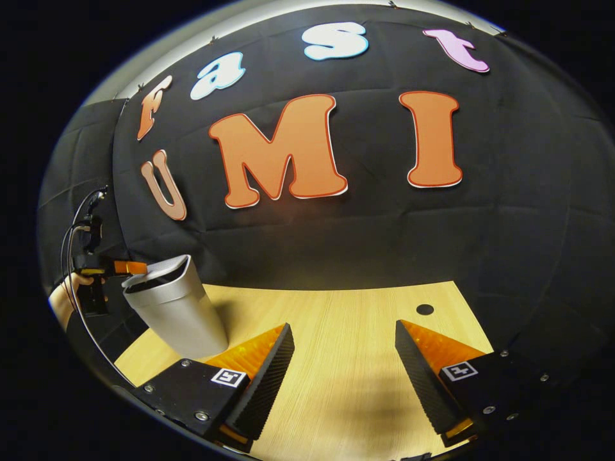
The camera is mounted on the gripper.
Is the point at column 262, row 317 at less than 40 cm from the camera?
nope
The point at column 293, row 315 nearer to the lens than the point at column 416, row 153?
nope
distance from camera to the point at column 284, row 154 in centimeters? Reply in plain English.
Maybe 52.0 cm.
please estimate depth for the point at column 248, row 98
Give it in centimeters. Reply in plain English.
The depth is 46.6 cm.
distance from the point at column 284, row 154 to the point at column 467, row 262 in centimeters? Reply in plain English.
~71.5 cm
